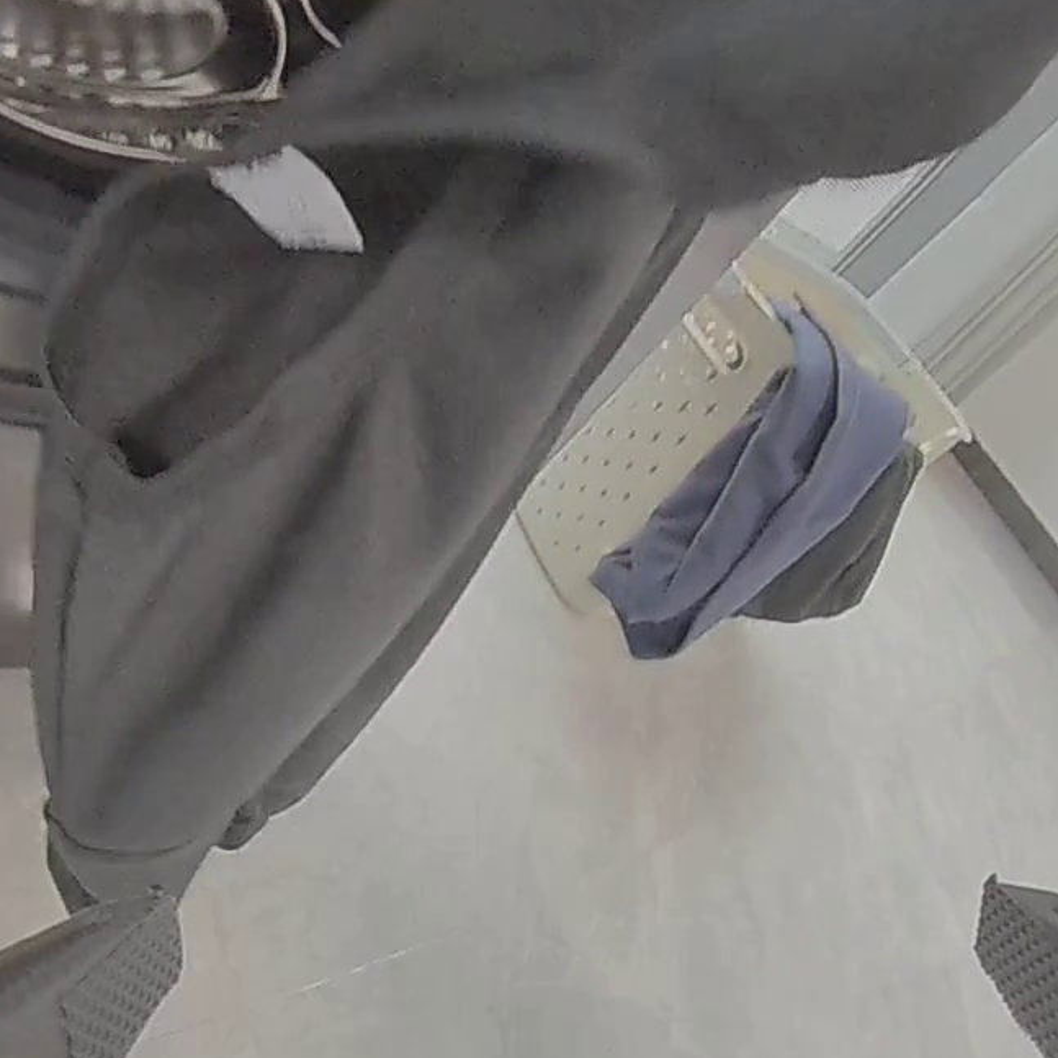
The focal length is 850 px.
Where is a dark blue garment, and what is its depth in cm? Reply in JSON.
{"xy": [785, 475], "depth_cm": 61.9}
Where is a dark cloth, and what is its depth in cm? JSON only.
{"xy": [829, 579], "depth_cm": 82.9}
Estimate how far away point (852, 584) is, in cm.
85.6
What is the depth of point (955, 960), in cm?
82.7
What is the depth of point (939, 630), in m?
1.424
